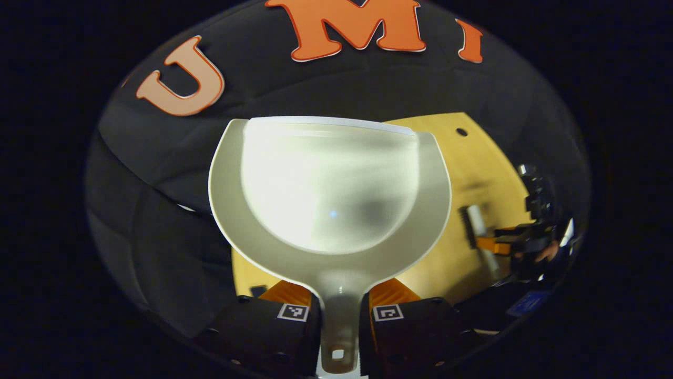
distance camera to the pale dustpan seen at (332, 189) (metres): 0.15
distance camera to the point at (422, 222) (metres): 0.12
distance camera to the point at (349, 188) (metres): 0.15
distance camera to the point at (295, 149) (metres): 0.14
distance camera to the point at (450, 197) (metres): 0.11
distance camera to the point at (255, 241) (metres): 0.11
